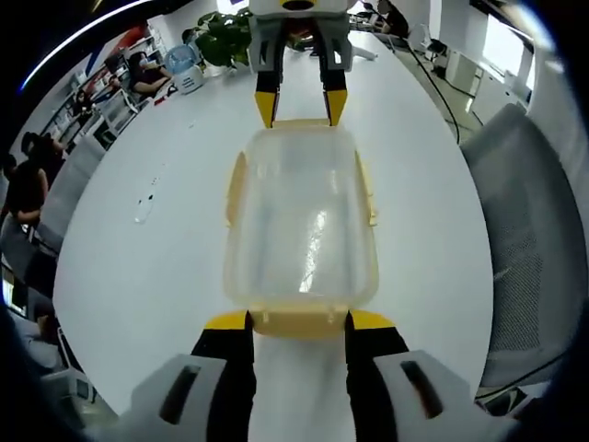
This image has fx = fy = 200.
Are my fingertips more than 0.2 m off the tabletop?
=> no
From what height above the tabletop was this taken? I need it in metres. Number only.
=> 0.213
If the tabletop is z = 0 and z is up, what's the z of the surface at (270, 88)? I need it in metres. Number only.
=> 0.133
